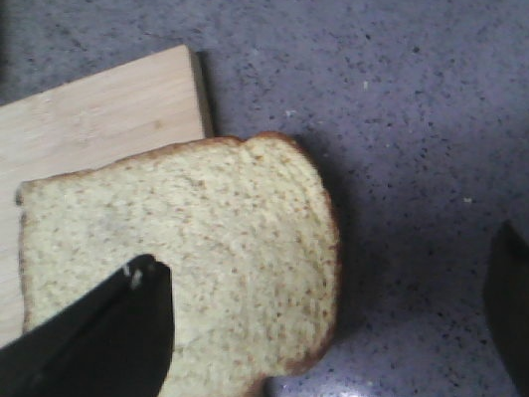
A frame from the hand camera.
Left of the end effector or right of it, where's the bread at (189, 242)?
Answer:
Left
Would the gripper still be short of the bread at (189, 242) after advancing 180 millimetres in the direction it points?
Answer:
No
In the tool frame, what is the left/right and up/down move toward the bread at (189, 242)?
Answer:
59 millimetres left, 42 millimetres down
